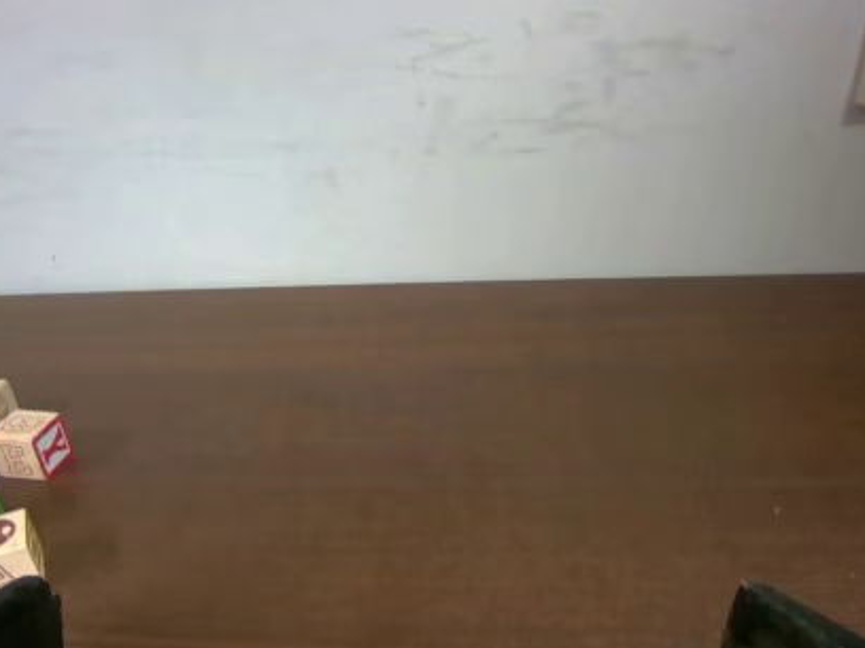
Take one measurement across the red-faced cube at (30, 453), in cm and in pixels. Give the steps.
Physical size ≈ 4.0 cm
Edges: (30, 411), (30, 479)
Apparent size = 479 - 411 = 68 px
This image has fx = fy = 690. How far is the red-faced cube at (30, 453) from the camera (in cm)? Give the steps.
Depth = focal length * physical size / apparent size = 690 * 4.0 / 68 = 40.6 cm
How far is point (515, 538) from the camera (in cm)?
34.5
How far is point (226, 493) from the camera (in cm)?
38.7
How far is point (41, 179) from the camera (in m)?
0.606
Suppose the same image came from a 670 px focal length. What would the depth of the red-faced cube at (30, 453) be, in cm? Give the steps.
Depth = focal length * physical size / apparent size = 670 * 4.0 / 68 = 39.4 cm
